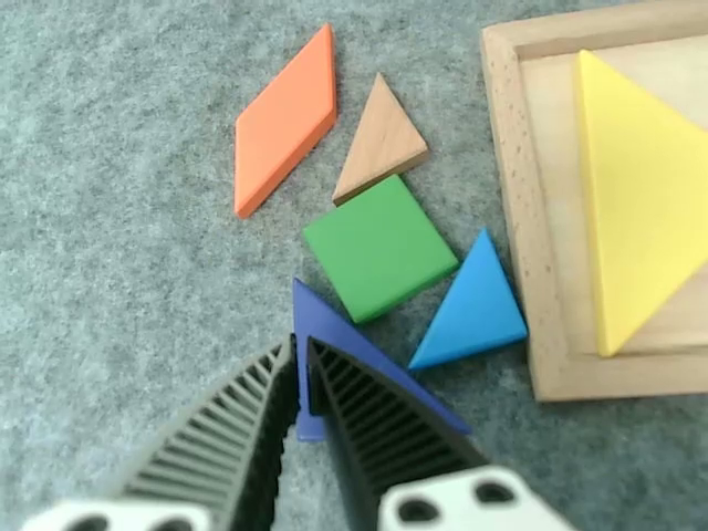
Estimate the distance that separates the dark blue triangle at (315, 318) and the surface at (477, 66).
Answer: about 10.0 cm
The dark blue triangle at (315, 318): more than 8 cm from the lens or not? Return a boolean.
Answer: true
Nearer to camera: the surface at (597, 506), or the surface at (71, 236)?
Answer: the surface at (597, 506)
How far do you reckon the surface at (173, 139) is from the surface at (507, 152)?
Answer: about 11.5 cm
What's the distance between the surface at (71, 236) and the surface at (448, 226)?
Answer: about 12.9 cm
Estimate the real-world distance between the surface at (597, 506) and the surface at (637, 437).
Answer: about 2.1 cm
